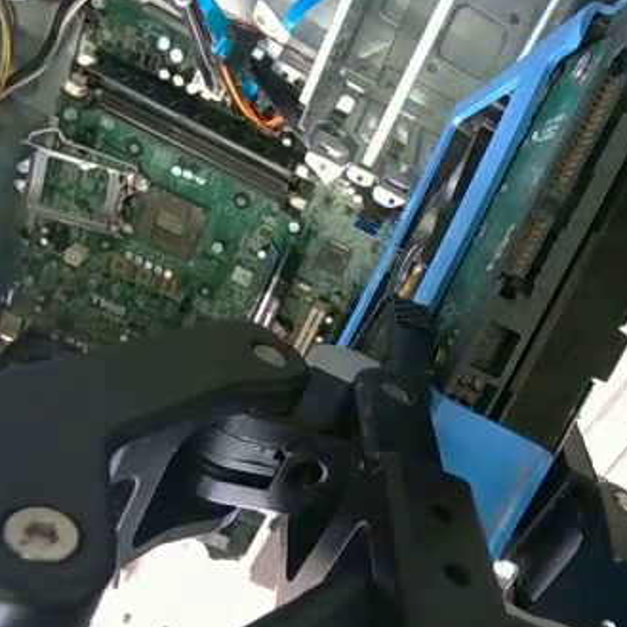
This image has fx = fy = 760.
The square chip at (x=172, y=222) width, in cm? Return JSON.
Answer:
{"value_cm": 4.3}
